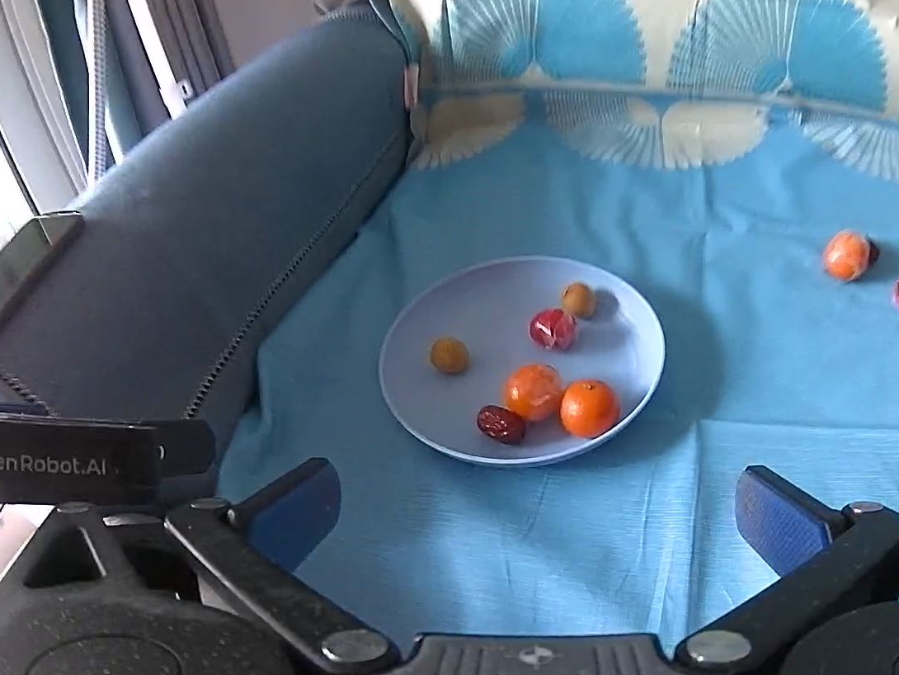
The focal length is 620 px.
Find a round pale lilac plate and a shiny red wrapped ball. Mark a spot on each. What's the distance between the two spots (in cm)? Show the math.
Round pale lilac plate: pixel (421, 315), depth: about 46.3 cm
Shiny red wrapped ball: pixel (553, 328), depth: about 43.6 cm
Difference across the image: about 10.0 cm
Depth difference = 46.3 - 43.6 = 2.7 cm
Straight-line distance = sqrt(difference across the image^2 + depth difference^2) = sqrt(10.0^2 + 2.7^2) = 10.4 cm
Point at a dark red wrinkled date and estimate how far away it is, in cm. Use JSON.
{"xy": [501, 424], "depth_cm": 38.1}
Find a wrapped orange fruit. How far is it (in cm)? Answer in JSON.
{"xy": [848, 256], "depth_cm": 45.8}
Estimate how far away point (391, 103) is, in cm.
67.6
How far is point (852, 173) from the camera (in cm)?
58.5
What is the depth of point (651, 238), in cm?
54.5
